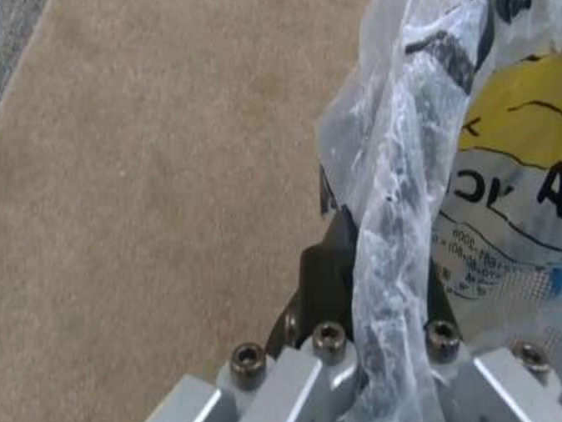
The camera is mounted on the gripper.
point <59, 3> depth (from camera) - 55.7 cm
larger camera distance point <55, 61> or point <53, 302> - point <55, 61>
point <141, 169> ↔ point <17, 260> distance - 13.7 cm
